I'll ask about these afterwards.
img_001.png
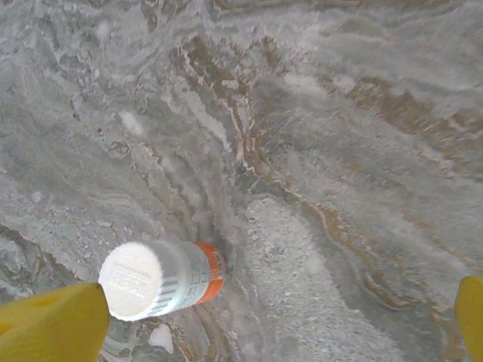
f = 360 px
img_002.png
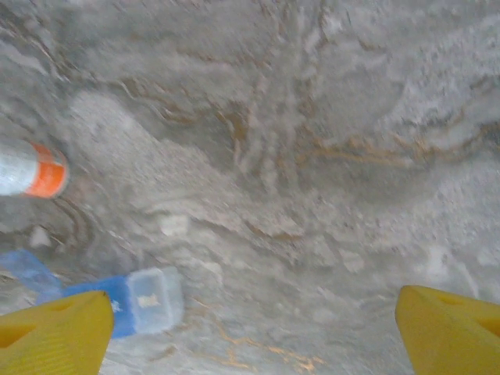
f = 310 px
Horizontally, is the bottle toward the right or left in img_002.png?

Left.

